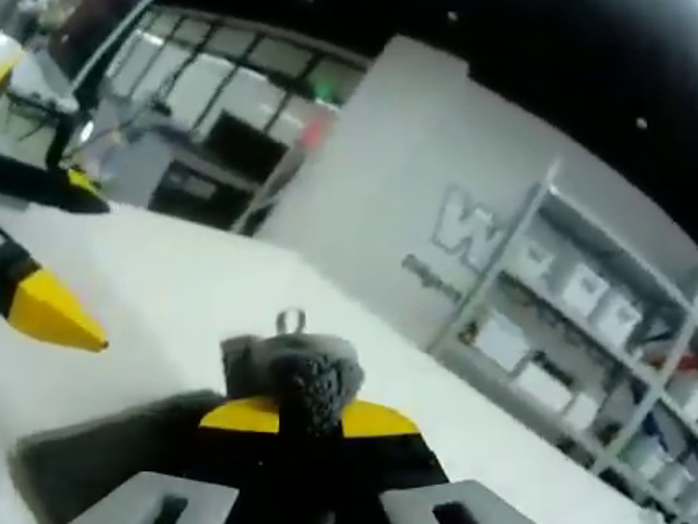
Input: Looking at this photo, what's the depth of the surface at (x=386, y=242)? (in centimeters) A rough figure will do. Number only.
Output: 272
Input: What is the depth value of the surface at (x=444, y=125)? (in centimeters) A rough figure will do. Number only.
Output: 265
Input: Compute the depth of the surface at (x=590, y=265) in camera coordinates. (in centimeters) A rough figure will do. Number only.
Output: 226
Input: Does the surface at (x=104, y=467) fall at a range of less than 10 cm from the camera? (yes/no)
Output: No
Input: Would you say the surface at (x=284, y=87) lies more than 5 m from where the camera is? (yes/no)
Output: No
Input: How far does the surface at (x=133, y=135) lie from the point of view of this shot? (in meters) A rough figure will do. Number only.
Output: 1.84
